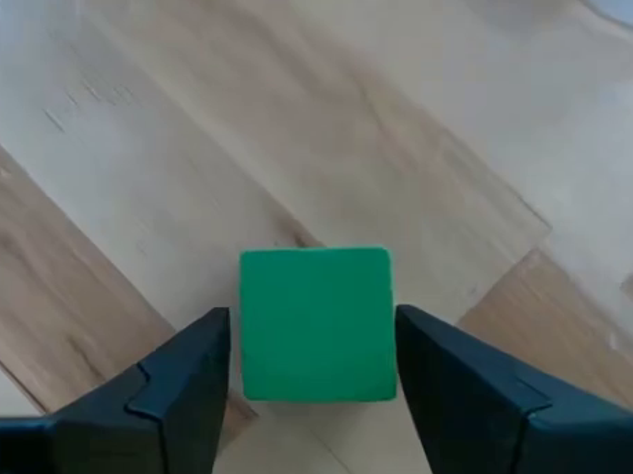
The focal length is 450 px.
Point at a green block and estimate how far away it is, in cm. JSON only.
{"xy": [313, 290], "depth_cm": 9.6}
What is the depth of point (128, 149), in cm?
12.4
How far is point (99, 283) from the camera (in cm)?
12.3
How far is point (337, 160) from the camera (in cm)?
11.9
